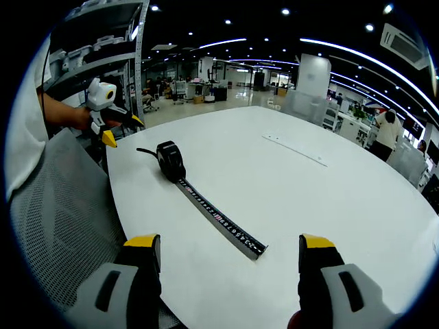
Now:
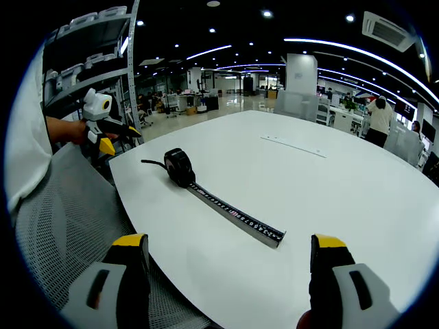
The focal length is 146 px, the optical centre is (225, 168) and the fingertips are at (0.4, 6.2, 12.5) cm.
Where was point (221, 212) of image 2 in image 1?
[205, 213]
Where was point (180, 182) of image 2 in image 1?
[169, 176]
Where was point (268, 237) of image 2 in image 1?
[249, 249]
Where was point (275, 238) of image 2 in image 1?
[256, 251]
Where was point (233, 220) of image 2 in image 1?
[216, 224]
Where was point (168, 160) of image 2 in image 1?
[159, 152]
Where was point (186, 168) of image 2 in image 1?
[176, 163]
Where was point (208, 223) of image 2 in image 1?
[191, 223]
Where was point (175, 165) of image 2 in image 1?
[166, 159]
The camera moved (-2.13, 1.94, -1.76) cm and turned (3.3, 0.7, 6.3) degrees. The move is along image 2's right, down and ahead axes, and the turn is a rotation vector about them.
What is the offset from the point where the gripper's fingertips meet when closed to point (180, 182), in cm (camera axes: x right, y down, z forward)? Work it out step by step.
Same point in image 1: (169, 176)
Lens distortion: small
With the camera's turn undone = (169, 176) rotated by (-3.3, -0.7, -6.3) degrees = (168, 191)
Disparity in x = 168 - 180 = -12 px
Pixels from centre = 168 - 225 = -57 px
Depth = (focal length * move right - pixels from centre * move ahead) / disparity = (146 * (-2.13) - (-57) * (-1.76)) / (-12) = (-310.98 - 100.32) / (-12) = -411.3 / (-12) = 34.3 cm
Right of the camera: about -11.1 cm
Down from the camera: about 3.5 cm
Offset = (right, down, depth) - fingertips = (-11.1, 3.5, 34.3) - (0.4, 6.2, 12.5) = (-11.5, -2.7, 21.8) cm
Between the fingers? no
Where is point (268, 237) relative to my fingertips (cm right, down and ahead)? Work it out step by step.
Same point in image 1: (249, 249)
Lens distortion: too large to triangulate
Depth by eye: about 21.1 cm
Right of the camera: about 6.9 cm
Down from the camera: about 11.3 cm
Offset = (right, down, depth) - fingertips = (6.9, 11.3, 21.1) - (0.4, 6.2, 12.5) = (6.5, 5.1, 8.6) cm
Between the fingers? no
